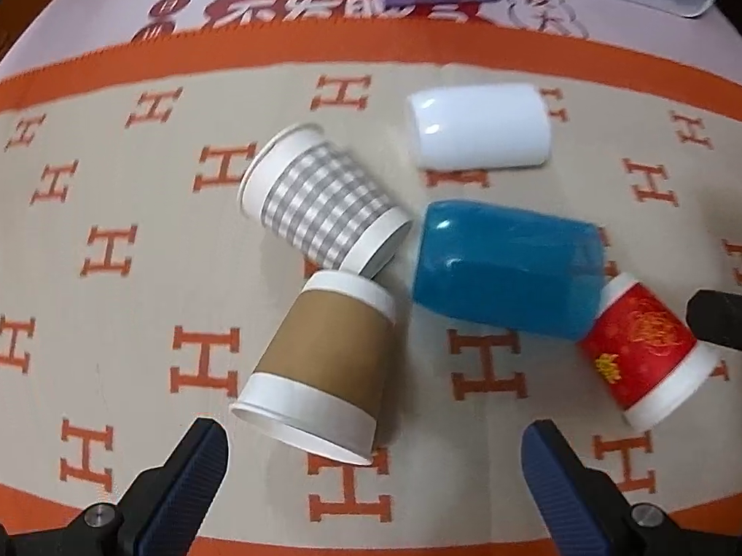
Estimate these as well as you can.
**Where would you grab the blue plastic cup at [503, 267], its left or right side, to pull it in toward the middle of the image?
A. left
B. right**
A.

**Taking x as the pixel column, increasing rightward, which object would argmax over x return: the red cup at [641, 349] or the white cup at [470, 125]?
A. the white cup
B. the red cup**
B.

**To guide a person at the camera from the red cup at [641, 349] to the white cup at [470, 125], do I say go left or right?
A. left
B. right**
A.

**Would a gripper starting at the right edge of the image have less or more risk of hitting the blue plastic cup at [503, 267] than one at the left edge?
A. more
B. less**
A.

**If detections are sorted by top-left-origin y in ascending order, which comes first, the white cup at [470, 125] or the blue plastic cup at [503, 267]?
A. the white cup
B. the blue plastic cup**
A.

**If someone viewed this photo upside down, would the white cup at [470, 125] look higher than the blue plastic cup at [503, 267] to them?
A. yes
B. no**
B.

